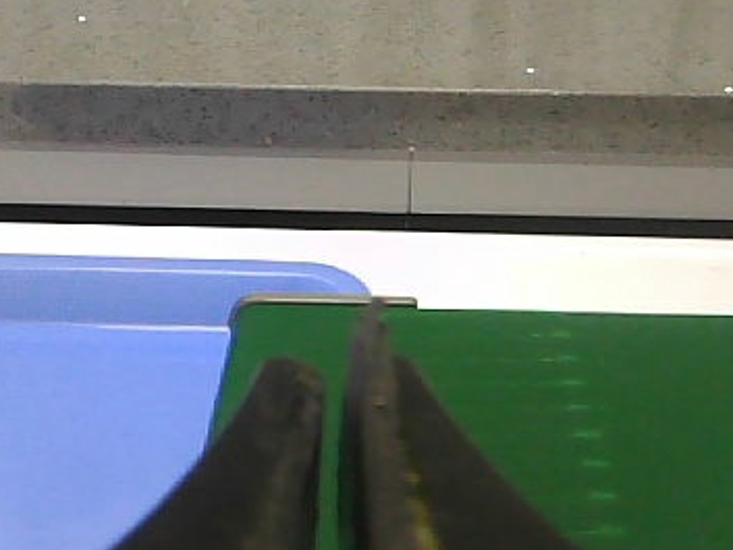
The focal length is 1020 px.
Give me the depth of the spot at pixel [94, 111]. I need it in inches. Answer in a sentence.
Seen from the camera, the spot at pixel [94, 111] lies at a depth of 23.3 inches.
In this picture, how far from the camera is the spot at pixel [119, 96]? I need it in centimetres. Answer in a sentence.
The camera sees the spot at pixel [119, 96] at a depth of 58.5 centimetres.
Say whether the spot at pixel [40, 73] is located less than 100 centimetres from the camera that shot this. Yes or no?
yes
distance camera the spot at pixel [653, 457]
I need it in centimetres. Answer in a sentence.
The spot at pixel [653, 457] sits 36.5 centimetres from the camera.
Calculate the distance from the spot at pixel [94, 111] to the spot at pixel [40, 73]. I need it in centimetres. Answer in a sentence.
The distance of the spot at pixel [94, 111] from the spot at pixel [40, 73] is about 3.9 centimetres.
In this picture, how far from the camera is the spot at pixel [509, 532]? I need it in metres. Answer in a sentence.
The spot at pixel [509, 532] has a depth from the camera of 0.075 metres.
